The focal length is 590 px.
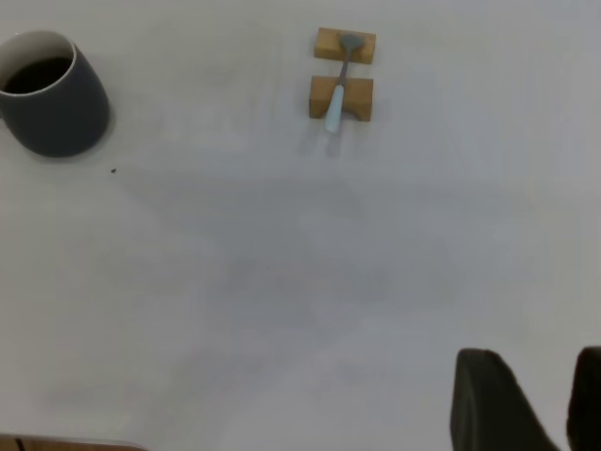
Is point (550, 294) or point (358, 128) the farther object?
point (358, 128)

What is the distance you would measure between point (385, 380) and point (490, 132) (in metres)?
0.264

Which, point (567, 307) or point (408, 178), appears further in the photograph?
point (408, 178)

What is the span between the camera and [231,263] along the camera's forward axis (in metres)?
0.509

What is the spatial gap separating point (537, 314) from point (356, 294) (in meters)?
0.146

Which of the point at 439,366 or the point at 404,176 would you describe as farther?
the point at 404,176

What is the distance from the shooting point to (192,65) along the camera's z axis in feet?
2.025

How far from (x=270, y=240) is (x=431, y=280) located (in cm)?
14.3

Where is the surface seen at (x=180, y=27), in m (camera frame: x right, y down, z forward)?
(-0.129, -0.213, 0.643)

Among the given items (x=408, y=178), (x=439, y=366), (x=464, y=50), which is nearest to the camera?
(x=439, y=366)

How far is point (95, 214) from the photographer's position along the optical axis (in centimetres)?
53.4

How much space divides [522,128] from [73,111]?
16.40 inches

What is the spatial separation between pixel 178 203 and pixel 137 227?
42 millimetres

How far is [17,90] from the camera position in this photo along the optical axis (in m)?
0.545

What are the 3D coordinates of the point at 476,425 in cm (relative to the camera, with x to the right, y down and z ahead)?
(2.7, 3.1, 9.1)

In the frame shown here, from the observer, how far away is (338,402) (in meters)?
0.451

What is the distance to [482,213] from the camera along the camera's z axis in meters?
0.529

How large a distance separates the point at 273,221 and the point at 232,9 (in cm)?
27.1

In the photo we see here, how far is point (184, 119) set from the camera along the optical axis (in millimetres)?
585

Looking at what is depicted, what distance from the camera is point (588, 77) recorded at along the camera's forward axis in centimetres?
60.3

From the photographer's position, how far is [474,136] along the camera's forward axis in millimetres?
570

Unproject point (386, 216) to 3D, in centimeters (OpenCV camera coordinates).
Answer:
(7.7, -0.8, 52.9)

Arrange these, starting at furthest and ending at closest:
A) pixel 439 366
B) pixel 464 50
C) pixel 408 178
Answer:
pixel 464 50
pixel 408 178
pixel 439 366
